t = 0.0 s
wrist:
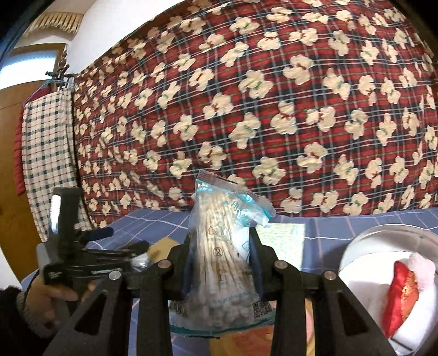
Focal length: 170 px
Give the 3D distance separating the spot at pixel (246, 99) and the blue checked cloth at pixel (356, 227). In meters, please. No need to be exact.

I'd say 0.40 m.

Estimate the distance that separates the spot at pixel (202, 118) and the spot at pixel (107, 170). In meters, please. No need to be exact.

Around 0.58 m.

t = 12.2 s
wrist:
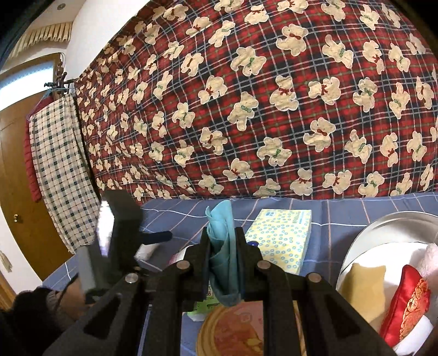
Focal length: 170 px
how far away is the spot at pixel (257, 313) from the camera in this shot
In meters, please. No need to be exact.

Close to 0.12 m.

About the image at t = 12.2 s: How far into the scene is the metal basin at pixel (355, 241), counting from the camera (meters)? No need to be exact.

The metal basin at pixel (355, 241) sits about 0.14 m away.

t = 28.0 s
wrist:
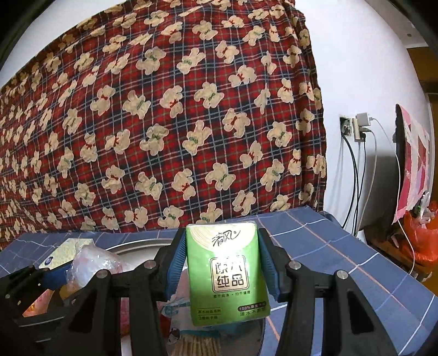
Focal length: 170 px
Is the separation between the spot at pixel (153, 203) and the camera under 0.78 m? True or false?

True

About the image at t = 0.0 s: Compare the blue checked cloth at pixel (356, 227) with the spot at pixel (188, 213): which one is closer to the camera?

The blue checked cloth at pixel (356, 227) is the nearer one.

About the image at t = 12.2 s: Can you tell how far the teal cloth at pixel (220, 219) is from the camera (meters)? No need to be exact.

0.11 m.

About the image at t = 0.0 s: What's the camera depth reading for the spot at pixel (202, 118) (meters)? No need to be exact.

Approximately 0.39 m.

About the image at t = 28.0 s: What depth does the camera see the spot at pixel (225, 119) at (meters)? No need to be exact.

I'd say 0.39 m.

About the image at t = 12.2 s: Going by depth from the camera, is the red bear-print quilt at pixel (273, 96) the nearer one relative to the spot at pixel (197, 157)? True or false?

True

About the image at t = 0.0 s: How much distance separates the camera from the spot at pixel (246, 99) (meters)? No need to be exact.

Maybe 0.34 m.

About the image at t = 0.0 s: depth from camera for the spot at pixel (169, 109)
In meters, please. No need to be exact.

Estimated at 0.42 m.

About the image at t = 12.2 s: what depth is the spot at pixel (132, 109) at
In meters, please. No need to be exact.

0.46 m, roughly.

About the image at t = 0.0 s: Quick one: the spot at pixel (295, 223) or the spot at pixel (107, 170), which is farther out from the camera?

The spot at pixel (107, 170) is the farther one.

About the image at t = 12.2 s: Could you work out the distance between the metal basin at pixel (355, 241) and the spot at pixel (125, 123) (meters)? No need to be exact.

approx 0.69 m

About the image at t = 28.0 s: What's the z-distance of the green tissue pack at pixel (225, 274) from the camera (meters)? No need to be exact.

The depth is 0.09 m.

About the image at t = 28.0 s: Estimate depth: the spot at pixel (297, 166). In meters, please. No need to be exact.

It's 0.46 m away.

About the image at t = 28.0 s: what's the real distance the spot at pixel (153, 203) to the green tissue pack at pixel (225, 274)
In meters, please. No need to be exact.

About 0.37 m apart.

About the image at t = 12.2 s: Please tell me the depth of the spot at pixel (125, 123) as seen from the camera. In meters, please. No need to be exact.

I'd say 0.51 m.

